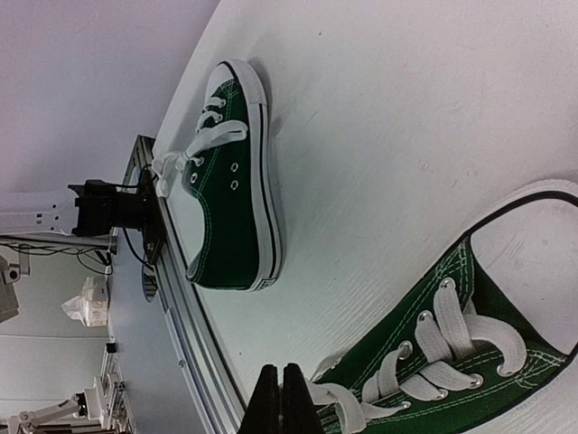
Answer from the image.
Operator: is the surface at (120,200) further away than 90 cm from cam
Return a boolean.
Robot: false
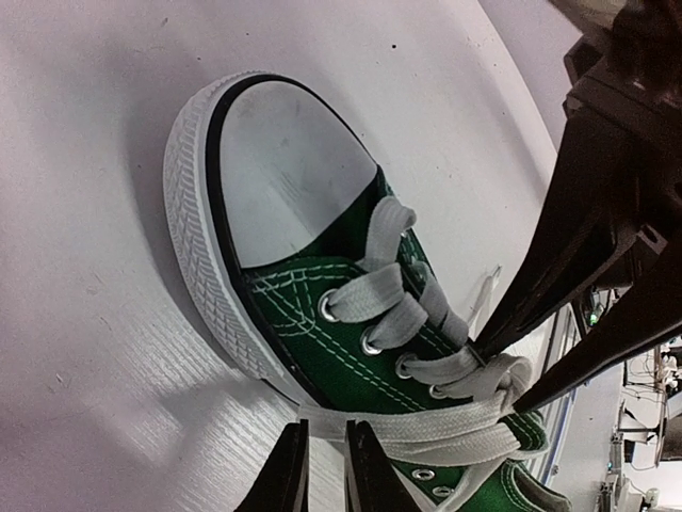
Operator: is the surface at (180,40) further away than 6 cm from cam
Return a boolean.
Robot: true
